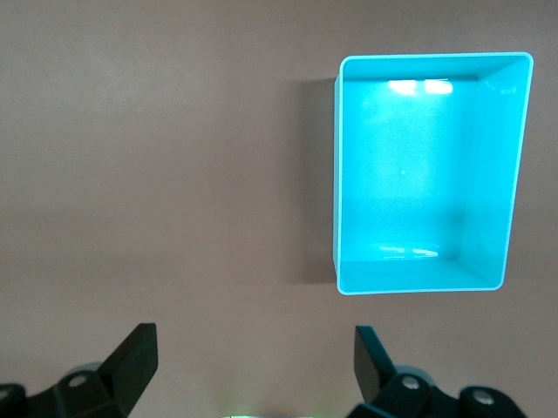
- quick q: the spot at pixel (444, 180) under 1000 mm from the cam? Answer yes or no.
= yes
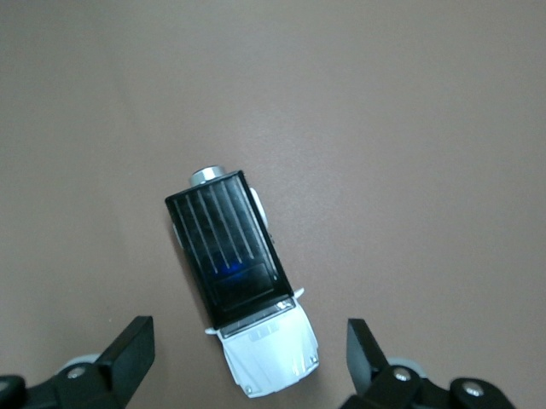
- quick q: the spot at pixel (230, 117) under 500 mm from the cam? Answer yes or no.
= yes
